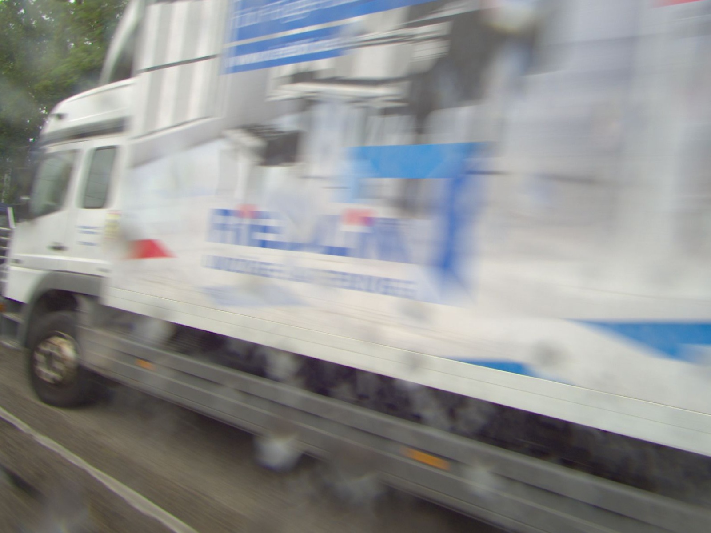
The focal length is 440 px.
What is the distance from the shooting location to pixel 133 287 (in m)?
3.36

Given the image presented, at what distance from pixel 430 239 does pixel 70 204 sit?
3.66 m

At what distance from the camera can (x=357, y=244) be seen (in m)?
2.44

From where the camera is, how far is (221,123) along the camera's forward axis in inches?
120

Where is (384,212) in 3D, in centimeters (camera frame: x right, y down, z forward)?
(16, -28, 236)

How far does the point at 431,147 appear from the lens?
225 centimetres

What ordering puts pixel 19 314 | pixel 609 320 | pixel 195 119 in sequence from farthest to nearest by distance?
pixel 19 314 > pixel 195 119 > pixel 609 320

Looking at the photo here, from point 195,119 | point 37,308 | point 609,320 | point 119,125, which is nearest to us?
point 609,320

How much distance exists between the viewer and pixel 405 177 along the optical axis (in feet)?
7.58

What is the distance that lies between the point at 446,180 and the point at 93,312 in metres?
3.36

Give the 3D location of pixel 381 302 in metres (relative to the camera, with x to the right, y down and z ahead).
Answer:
(0.14, 0.18, 2.30)

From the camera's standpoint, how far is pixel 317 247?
2.56 m

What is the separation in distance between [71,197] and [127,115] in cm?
126

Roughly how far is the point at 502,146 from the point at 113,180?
333 cm

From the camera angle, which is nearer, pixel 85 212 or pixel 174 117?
pixel 174 117

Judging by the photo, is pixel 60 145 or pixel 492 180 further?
pixel 60 145

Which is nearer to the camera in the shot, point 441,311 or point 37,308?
point 441,311

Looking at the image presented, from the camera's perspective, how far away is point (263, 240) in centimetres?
273

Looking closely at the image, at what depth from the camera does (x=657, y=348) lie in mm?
1692

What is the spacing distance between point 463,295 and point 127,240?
2.65 m

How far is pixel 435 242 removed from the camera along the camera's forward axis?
7.24 ft

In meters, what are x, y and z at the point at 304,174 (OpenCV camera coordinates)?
(-0.30, -0.52, 2.61)

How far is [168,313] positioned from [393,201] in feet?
6.02
